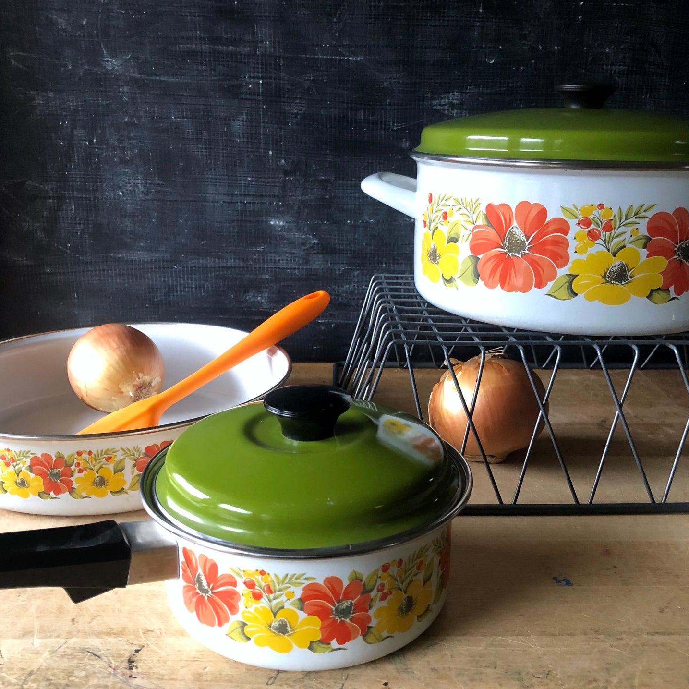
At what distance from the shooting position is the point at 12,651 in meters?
0.36

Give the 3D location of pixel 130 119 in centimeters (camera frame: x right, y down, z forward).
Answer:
(-23, -25, 76)

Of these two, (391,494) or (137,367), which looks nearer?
(391,494)

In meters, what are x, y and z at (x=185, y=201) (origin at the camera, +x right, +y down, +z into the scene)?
(-0.18, -0.16, 0.79)

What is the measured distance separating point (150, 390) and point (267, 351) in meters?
0.12

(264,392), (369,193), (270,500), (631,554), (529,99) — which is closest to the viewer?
(270,500)

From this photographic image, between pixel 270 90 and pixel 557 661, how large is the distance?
626mm

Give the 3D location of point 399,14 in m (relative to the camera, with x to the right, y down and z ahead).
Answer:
(0.06, -0.35, 0.74)

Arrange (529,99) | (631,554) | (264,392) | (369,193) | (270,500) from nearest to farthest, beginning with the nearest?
(270,500)
(631,554)
(264,392)
(369,193)
(529,99)

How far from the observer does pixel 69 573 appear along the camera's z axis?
0.32 metres

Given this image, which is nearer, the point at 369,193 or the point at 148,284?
the point at 369,193

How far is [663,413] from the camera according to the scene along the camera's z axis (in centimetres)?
69

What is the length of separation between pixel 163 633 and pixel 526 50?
664 millimetres

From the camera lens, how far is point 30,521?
497 millimetres

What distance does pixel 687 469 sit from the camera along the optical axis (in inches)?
22.5

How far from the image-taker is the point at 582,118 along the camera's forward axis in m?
0.46

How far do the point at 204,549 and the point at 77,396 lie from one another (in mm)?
393

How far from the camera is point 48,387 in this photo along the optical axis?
69 cm

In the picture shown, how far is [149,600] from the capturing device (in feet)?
1.34

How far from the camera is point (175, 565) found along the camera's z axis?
0.36 metres

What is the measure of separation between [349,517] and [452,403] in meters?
0.27

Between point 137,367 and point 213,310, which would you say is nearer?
point 137,367

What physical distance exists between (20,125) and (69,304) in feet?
0.67
